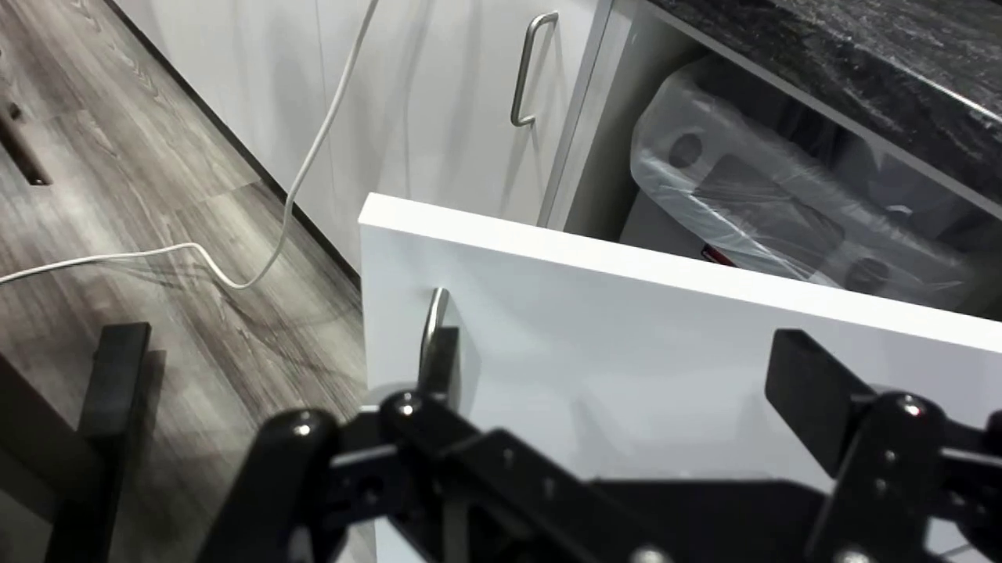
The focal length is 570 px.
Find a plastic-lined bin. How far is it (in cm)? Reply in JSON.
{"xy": [812, 209], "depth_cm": 45.6}
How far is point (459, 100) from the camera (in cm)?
62.8
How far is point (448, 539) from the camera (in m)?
0.099
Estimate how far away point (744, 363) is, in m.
0.283
